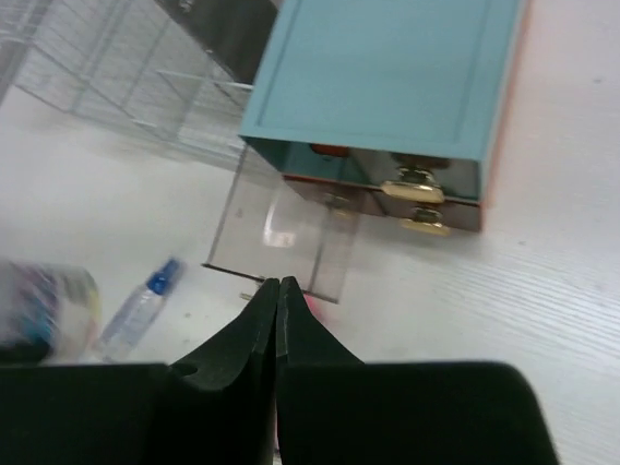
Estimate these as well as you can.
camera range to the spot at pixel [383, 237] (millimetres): 398
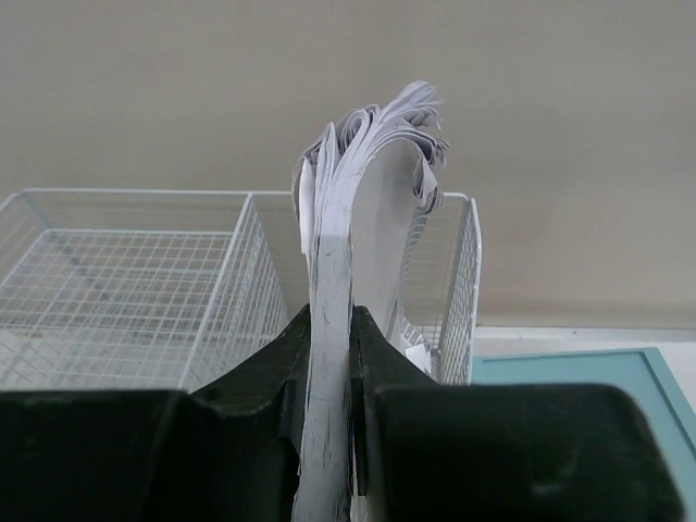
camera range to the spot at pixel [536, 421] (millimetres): 32
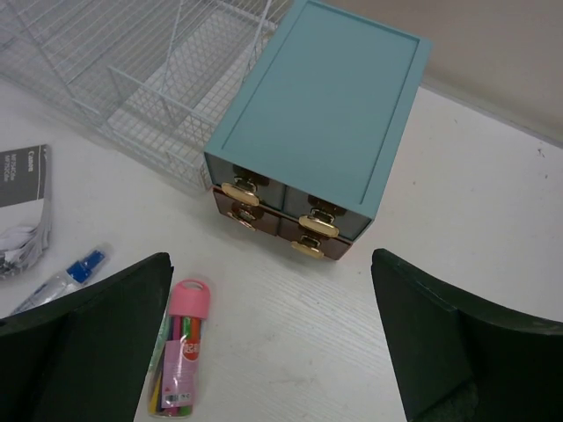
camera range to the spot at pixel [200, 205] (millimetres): 448
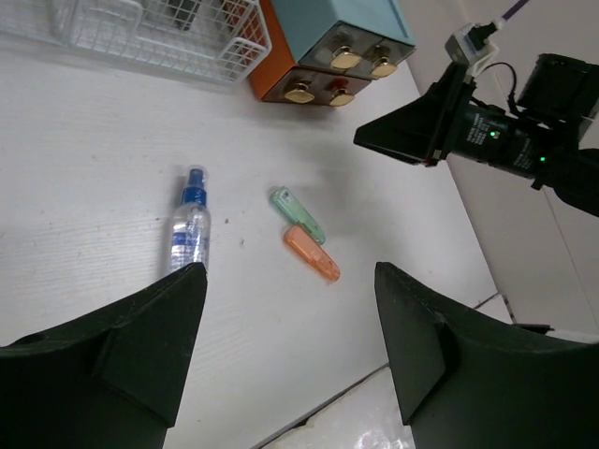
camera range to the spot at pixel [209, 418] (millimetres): 304
